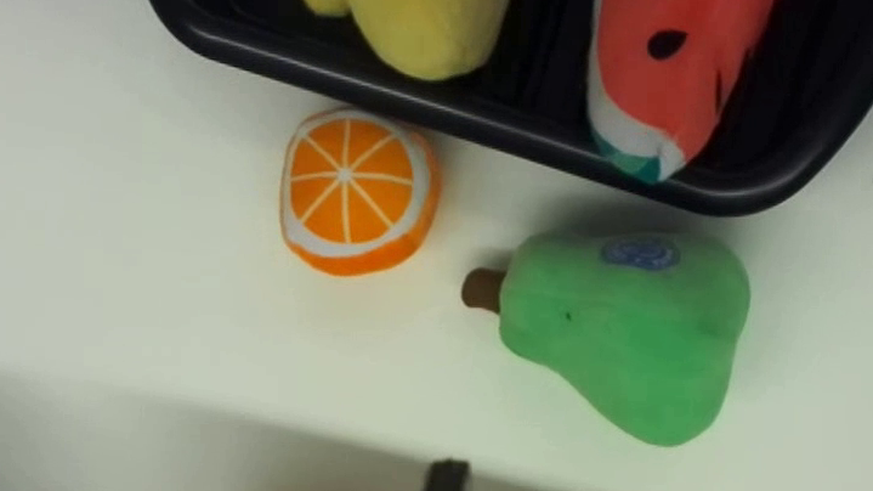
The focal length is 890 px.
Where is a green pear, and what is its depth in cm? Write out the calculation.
Pixel: (640, 326)
Edges: (534, 238), (729, 377)
Apparent size = √((729 − 534)² + (377 − 238)²) = 239 px
Actual size ≈ 7.8 cm
Distance from the camera = focal length × actual size / apparent size = 890 × 7.8 / 239 = 29.0 cm
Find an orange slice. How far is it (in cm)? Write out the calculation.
Pixel: (353, 195)
Edges: (328, 274), (382, 122)
Apparent size = √((382 − 328)² + (274 − 122)²) = 161 px
Actual size ≈ 5.3 cm
Distance from the camera = focal length × actual size / apparent size = 890 × 5.3 / 161 = 29.3 cm
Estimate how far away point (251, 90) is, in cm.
32.9
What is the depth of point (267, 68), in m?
0.302
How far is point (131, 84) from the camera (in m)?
0.334
